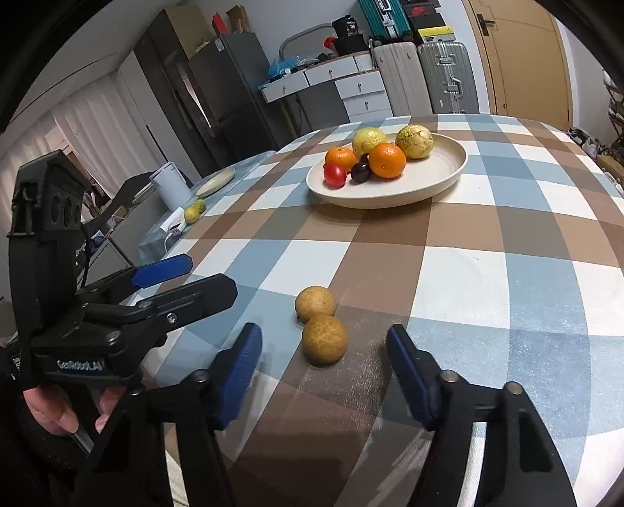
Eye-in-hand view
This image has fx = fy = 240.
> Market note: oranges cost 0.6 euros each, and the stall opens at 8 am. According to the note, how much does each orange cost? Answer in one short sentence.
Each orange costs 0.6 euros.
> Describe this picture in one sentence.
A black gripper with blue-tipped jaws reaches toward two small round brown items on a checked tablecloth, with a plate of fruit behind them and suitcases, drawers and a door in the background.
> Find the distance between the checked tablecloth at (487, 273) and the camera. Tell me briefly.
138 millimeters.
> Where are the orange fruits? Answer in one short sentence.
They are on the pale plate on the table.
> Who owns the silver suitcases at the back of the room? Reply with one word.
Unknown
